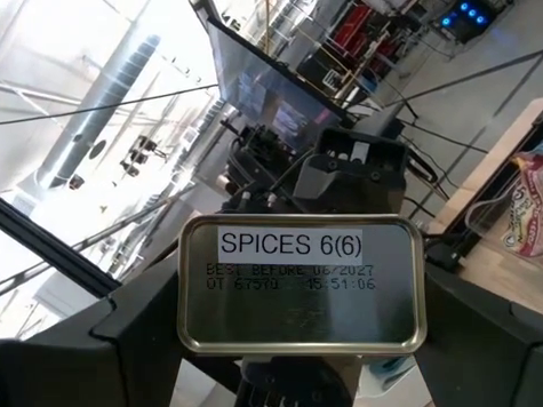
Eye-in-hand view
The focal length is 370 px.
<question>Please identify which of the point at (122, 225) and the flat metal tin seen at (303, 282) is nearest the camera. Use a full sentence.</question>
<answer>Of the point at (122, 225) and the flat metal tin seen at (303, 282), the shallower in depth is the flat metal tin seen at (303, 282).</answer>
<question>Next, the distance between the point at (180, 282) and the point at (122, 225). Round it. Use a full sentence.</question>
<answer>The distance separating the point at (180, 282) and the point at (122, 225) is roughly 4.6 metres.</answer>
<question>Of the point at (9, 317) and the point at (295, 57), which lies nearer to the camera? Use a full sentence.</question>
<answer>When the point at (9, 317) and the point at (295, 57) are compared by distance to the camera, the closer is the point at (9, 317).</answer>
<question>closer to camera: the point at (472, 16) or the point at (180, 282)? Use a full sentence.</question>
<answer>Between the point at (472, 16) and the point at (180, 282), the one more in the foreground is the point at (180, 282).</answer>
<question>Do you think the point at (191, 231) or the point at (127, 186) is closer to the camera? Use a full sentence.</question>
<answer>In this photo, of the point at (191, 231) and the point at (127, 186), the one closer to the camera is the point at (191, 231).</answer>
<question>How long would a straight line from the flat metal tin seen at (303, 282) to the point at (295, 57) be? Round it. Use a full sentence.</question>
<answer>The point at (295, 57) lies at a distance from the flat metal tin seen at (303, 282) of about 5.2 metres.</answer>
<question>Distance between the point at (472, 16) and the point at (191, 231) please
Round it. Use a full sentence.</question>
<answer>The point at (472, 16) and the point at (191, 231) sit about 5.3 metres from each other.</answer>
